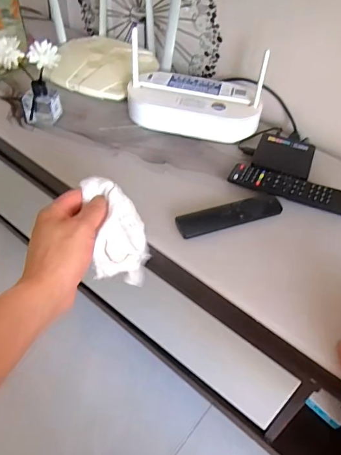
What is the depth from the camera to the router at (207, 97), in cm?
64.2
